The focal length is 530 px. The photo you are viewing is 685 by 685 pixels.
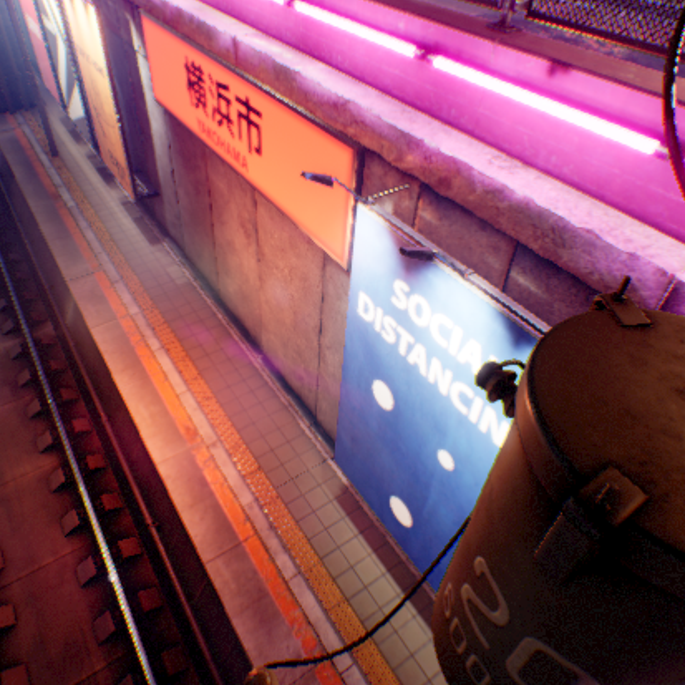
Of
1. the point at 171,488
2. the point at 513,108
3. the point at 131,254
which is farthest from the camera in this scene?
the point at 131,254

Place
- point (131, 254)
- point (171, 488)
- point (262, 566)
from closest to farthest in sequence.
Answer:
1. point (262, 566)
2. point (171, 488)
3. point (131, 254)

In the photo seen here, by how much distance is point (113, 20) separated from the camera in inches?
435

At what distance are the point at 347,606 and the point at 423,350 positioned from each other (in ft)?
15.5

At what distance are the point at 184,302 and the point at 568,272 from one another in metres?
9.79

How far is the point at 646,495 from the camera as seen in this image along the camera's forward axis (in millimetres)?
1211

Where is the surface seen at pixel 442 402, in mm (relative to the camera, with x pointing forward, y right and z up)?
(5129, 929, -542)

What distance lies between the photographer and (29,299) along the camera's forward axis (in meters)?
13.6

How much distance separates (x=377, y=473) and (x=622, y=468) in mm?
5842

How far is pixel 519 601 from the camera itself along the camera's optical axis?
1664 mm

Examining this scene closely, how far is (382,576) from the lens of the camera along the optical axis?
8265mm

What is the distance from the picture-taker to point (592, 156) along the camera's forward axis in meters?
4.00

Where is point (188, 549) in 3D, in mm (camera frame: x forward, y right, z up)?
(8994, -2581, -3399)

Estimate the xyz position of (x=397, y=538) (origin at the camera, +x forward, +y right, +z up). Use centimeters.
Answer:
(718, 69, -251)

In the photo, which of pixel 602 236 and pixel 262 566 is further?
pixel 262 566

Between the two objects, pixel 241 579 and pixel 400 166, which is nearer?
pixel 400 166

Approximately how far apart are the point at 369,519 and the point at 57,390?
7641 millimetres

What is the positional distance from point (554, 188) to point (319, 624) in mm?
6569

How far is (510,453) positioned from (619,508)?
1.41 ft

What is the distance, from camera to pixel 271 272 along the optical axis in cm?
912

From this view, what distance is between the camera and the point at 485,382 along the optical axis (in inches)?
78.1

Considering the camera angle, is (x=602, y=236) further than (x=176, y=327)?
No

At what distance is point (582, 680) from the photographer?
1662 mm
